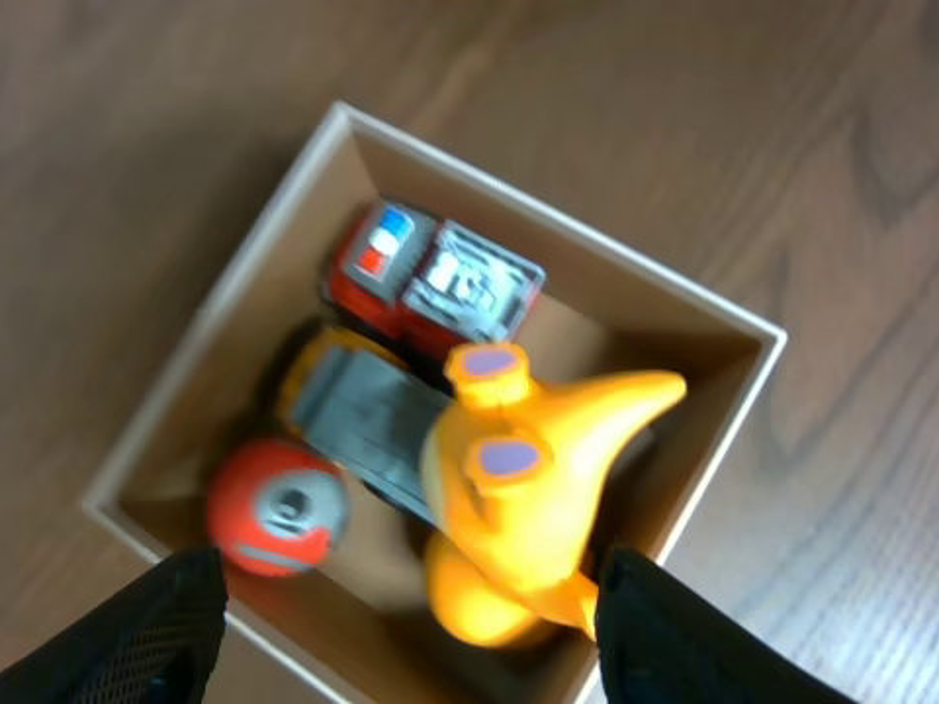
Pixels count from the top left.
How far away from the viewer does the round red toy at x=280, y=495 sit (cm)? 25.0 cm.
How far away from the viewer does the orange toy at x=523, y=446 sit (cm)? 19.1 cm.
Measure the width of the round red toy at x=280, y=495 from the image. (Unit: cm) About 5.5 cm across.
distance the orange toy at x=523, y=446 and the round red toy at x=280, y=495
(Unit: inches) Roughly 4.2 in.
